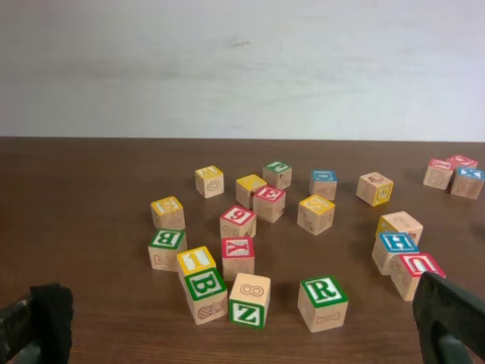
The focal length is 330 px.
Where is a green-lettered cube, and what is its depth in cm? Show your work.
Pixel: (168, 244)
Opposite edges: (165, 270), (169, 230)
Apparent span = sqrt((169 - 165)^2 + (270 - 230)^2) = 40 px
Real span: about 4.1 cm
Depth = focal length * real span / apparent span = 330 * 4.1 / 40 = 33.8 cm
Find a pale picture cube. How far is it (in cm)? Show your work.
Pixel: (323, 183)
Opposite edges: (309, 185), (336, 185)
Apparent span = 336 - 309 = 27 px
Real span: about 3.5 cm
Depth = focal length * real span / apparent span = 330 * 3.5 / 27 = 42.8 cm
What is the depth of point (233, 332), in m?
0.274
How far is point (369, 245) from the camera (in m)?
0.363
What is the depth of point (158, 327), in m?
0.280
